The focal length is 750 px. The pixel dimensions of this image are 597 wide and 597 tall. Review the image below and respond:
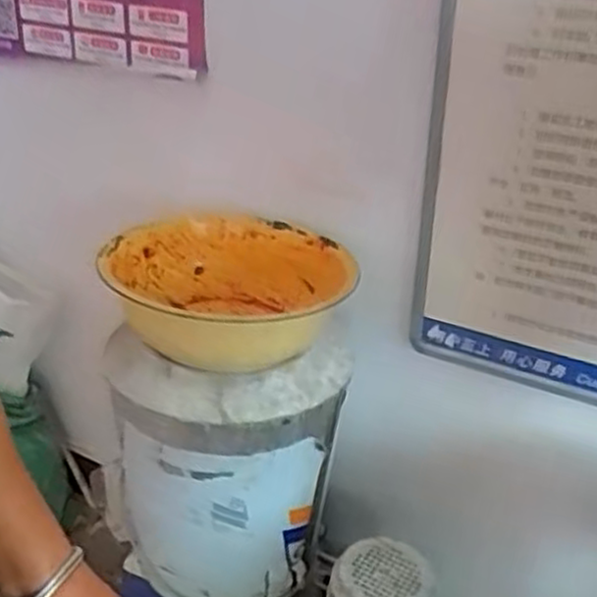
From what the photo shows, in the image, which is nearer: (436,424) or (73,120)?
(436,424)

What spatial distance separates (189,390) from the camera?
0.972m

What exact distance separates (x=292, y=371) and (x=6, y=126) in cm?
84.5

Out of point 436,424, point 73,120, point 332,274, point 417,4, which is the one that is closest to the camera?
point 417,4

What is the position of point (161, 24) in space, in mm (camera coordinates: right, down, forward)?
(-214, -429, 1187)

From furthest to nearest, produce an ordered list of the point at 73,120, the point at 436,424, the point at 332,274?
the point at 73,120, the point at 436,424, the point at 332,274

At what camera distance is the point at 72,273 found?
1.535 meters

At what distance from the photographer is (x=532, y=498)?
4.005 feet

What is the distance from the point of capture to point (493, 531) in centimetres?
128.0

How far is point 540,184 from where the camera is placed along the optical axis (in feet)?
3.119

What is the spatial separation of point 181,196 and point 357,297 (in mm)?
431

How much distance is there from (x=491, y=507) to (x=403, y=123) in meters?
0.663

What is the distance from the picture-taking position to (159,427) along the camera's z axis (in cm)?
96.8

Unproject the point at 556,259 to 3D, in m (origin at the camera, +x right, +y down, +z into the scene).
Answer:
(0.339, -0.051, 0.984)

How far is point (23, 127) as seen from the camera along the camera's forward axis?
1.468m

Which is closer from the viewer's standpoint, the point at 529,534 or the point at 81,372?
the point at 529,534

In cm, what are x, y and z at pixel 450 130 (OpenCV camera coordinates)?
(20.4, -22.7, 101.1)

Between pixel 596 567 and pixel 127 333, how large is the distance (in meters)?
0.821

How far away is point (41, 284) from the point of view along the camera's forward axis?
60.77 inches

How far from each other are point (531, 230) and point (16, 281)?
1044 millimetres

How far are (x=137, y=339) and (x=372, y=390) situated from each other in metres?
0.432

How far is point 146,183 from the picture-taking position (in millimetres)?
1443

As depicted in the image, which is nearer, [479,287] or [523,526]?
[479,287]
